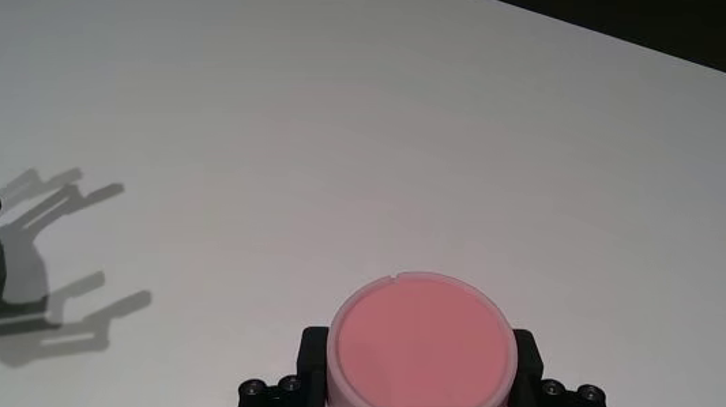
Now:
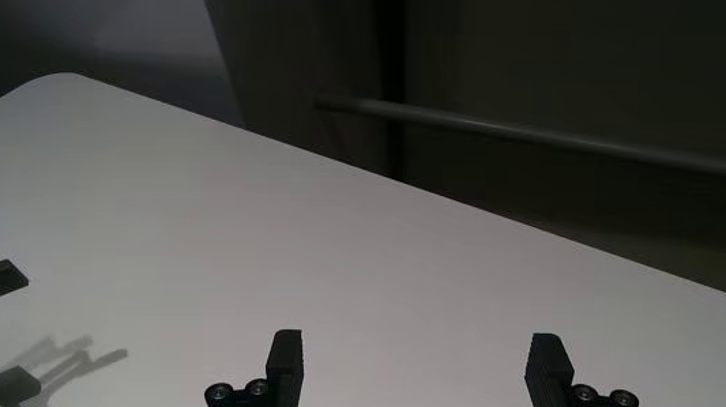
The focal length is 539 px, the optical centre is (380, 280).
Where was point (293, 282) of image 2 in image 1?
[320, 106]
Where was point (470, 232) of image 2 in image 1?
[543, 47]
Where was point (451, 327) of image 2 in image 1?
[517, 160]
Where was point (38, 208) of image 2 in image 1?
[13, 22]
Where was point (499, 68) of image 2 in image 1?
out of view
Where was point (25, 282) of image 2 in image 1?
out of view
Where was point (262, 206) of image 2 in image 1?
[281, 17]
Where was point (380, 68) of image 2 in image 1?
out of view
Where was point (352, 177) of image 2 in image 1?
out of view
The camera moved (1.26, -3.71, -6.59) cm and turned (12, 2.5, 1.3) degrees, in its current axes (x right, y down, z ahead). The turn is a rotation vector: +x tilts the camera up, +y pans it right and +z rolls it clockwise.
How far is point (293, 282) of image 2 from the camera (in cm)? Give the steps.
In image 1: (320, 106)
Lens distortion: small
With the camera's turn undone = (320, 106) rotated by (-12, -2.5, -1.3) degrees = (297, 225)
Shift in y = 225 − 282 = -57 px
Pixels from centre = 225 − 280 = -55 px
Depth = (focal length × move down − pixels from centre × move ahead) ÷ shift = (539 × (-3.71) − (-55) × (-6.59)) ÷ (-57) = (-1999.69 − 362.45) ÷ (-57) = -2362.14 ÷ (-57) = 41.4 cm
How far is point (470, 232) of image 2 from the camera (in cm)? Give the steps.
In image 1: (543, 47)
Lens distortion: small
With the camera's turn undone = (543, 47) rotated by (-12, -2.5, -1.3) degrees = (504, 170)
Shift in y = 170 − 232 = -62 px
Pixels from centre = 170 − 280 = -110 px
Depth = (focal length × move down − pixels from centre × move ahead) ÷ shift = (539 × (-3.71) − (-110) × (-6.59)) ÷ (-62) = (-1999.69 − 724.9) ÷ (-62) = -2724.59 ÷ (-62) = 43.9 cm
